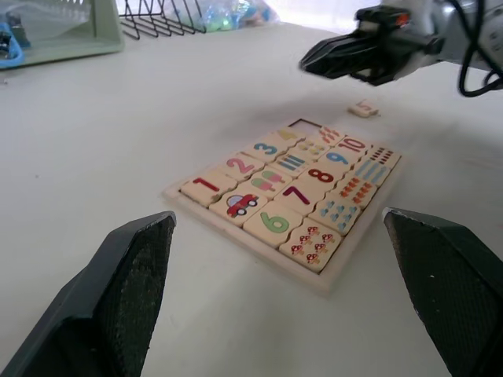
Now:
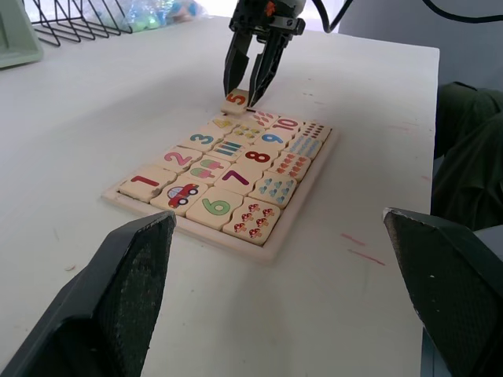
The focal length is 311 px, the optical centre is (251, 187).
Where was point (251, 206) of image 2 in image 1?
[310, 229]
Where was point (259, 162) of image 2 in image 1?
[322, 181]
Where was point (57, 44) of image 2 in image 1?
[137, 37]
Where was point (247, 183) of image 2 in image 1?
[308, 203]
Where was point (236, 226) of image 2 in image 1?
[294, 248]
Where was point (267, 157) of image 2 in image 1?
[331, 177]
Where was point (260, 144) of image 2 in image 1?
[324, 163]
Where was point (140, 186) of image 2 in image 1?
[201, 189]
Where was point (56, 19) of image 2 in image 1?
[139, 13]
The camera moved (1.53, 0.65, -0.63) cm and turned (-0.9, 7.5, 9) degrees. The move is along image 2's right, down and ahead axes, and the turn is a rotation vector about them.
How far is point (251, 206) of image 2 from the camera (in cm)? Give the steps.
Match in image 1: (310, 229)
Lens distortion: small
Corrected for the turn = (310, 229) rotated by (0.9, -7.5, -9) degrees = (274, 217)
Shift in x = 274 − 251 = 23 px
Pixels from centre = 274 − 251 = 23 px
Depth = (focal length × move right − pixels from centre × move ahead) / shift = (311 × 1.53 − 23 × (-0.63)) / 23 = (475.83 − (-14.49)) / 23 = 490.32 / 23 = 21.3 cm
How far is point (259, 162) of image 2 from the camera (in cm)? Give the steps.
Match in image 1: (322, 181)
Lens distortion: small
Corrected for the turn = (322, 181) rotated by (0.9, -7.5, -9) degrees = (278, 169)
Shift in x = 278 − 259 = 19 px
Pixels from centre = 278 − 251 = 27 px
Depth = (focal length × move right − pixels from centre × move ahead) / shift = (311 × 1.53 − 27 × (-0.63)) / 19 = (475.83 − (-17.01)) / 19 = 492.84 / 19 = 25.9 cm
